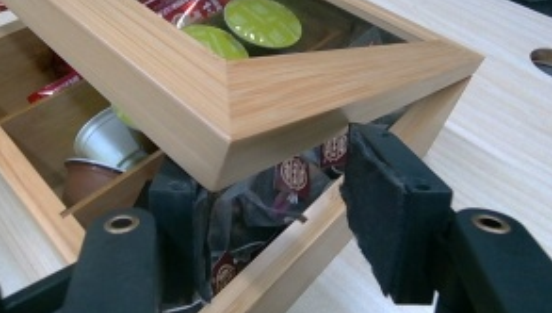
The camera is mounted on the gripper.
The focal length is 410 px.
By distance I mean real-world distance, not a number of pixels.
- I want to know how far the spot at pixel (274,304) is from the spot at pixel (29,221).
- 6.3 in
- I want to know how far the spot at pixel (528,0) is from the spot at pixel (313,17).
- 76.0 in
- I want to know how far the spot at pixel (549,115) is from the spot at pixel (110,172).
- 13.5 in
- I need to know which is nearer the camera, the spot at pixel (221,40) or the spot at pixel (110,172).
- the spot at pixel (110,172)
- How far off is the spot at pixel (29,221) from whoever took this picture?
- 9.3 in
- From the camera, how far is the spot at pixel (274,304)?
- 7.2 in
